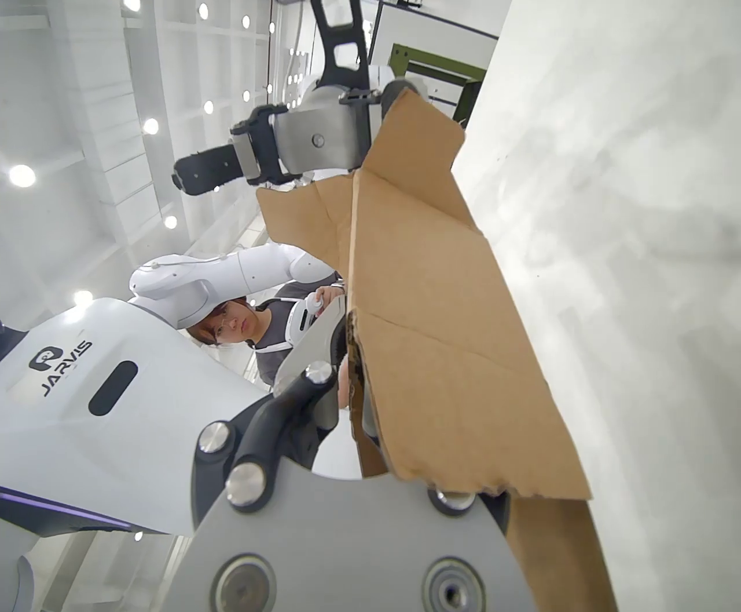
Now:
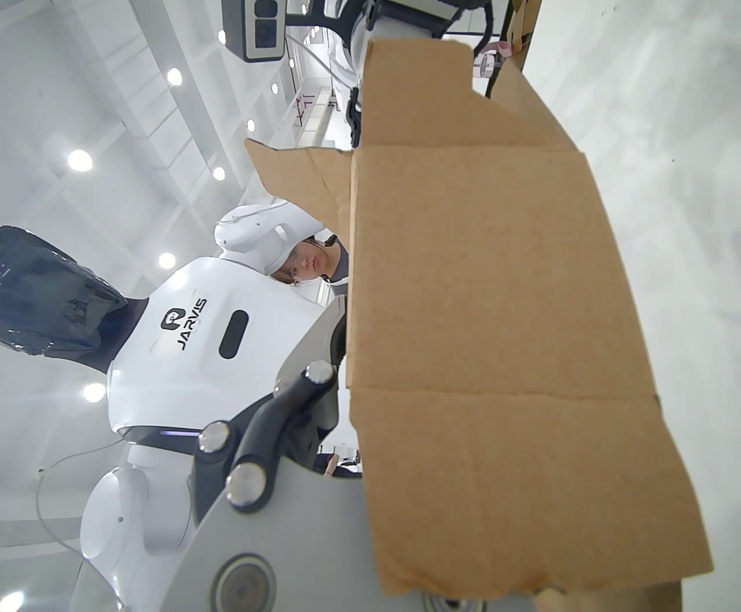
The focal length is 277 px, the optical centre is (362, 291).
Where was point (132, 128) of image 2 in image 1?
[90, 160]
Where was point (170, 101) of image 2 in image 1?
[139, 146]
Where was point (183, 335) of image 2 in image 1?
[50, 379]
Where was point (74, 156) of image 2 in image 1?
[17, 171]
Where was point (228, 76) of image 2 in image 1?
[206, 142]
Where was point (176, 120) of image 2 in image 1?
[139, 164]
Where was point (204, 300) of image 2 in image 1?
[88, 343]
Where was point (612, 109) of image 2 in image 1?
[501, 229]
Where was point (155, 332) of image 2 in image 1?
[20, 371]
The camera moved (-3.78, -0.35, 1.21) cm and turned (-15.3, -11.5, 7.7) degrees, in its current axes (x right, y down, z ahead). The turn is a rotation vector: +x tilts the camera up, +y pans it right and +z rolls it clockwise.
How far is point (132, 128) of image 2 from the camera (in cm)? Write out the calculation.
In image 1: (90, 160)
Lens distortion: too large to triangulate
Depth by eye ≈ 383.1 cm
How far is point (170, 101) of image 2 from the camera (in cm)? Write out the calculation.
In image 1: (139, 146)
Lens distortion: too large to triangulate
Depth by eye ≈ 417.1 cm
